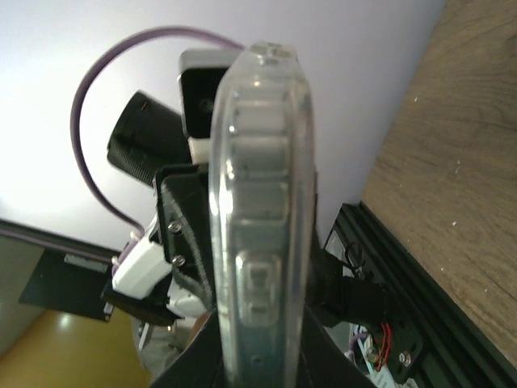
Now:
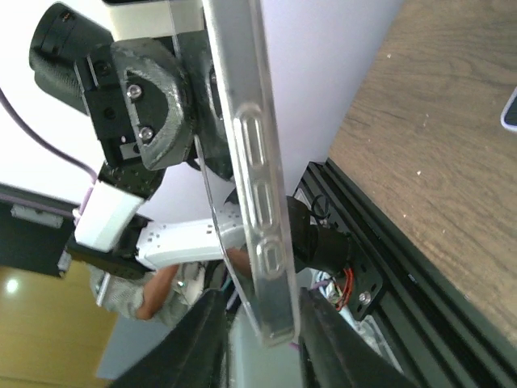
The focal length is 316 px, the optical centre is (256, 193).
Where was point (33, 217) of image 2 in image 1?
[83, 264]
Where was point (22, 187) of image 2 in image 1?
[73, 237]
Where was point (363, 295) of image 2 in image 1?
[402, 355]
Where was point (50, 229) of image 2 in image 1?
[97, 274]
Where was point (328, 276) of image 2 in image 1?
[366, 330]
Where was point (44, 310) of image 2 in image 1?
[92, 347]
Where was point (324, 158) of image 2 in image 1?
[357, 199]
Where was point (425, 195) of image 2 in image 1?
[462, 248]
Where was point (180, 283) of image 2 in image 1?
hidden
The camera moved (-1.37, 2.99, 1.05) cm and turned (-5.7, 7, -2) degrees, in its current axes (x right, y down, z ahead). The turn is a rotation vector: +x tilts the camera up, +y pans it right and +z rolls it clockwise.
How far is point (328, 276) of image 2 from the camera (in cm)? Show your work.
Same point in image 1: (366, 330)
Lens distortion: small
Corrected for the turn = (366, 330) rotated by (5.7, -7, 2) degrees = (317, 293)
Parallax in y = 293 - 276 = 17 px
Pixels from centre = 293 - 193 = 100 px
Depth = (focal length · move down - pixels from centre · move ahead) / parallax = (316 · 2.99 - 100 · 1.05) / 17 = (944.84 - 105) / 17 = 839.84 / 17 = 49.4 cm
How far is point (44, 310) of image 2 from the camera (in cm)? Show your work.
Same point in image 1: (92, 347)
Lens distortion: small
Corrected for the turn = (92, 347) rotated by (5.7, -7, 2) degrees = (43, 313)
Parallax in y = 313 - 310 = 3 px, too small to triangulate
Depth ≈ 300.8 cm
